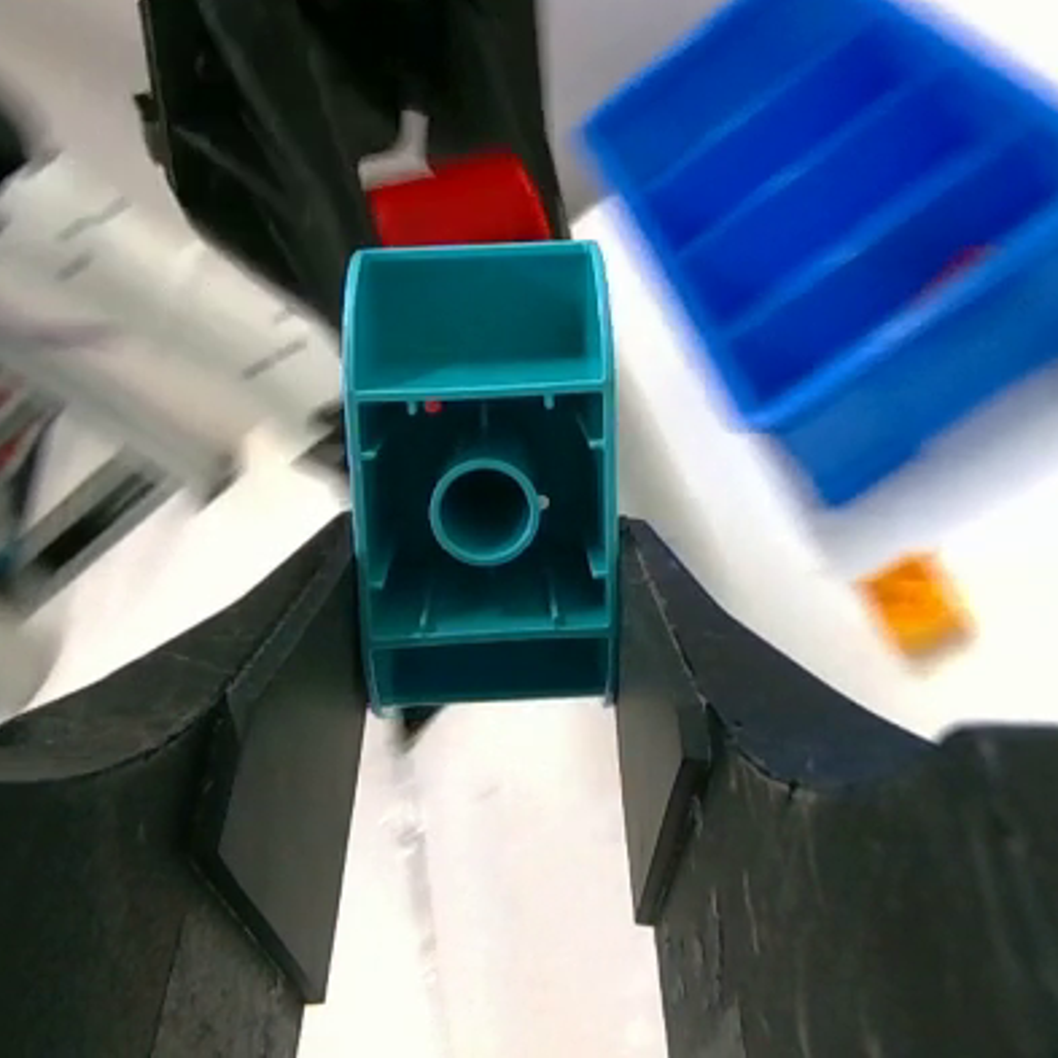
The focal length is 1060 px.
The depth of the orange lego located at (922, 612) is 44 cm.
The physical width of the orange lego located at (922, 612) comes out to 3 cm.
